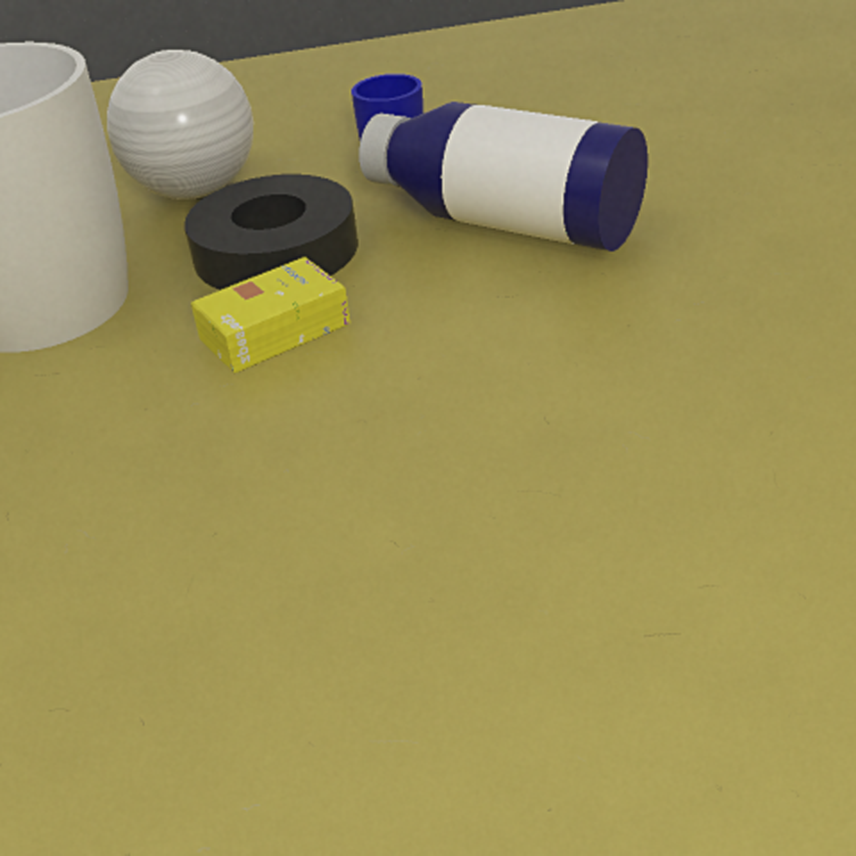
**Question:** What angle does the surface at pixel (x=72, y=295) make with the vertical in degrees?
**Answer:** 8

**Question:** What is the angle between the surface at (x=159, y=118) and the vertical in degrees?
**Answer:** 28

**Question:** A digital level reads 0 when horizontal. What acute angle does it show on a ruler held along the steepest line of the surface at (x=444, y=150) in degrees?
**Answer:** 54

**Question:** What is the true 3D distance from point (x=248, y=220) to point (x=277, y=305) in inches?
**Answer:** 4

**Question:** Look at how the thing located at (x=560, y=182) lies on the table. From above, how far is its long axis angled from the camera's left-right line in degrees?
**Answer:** 31

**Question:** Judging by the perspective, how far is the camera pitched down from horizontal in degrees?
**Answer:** 38

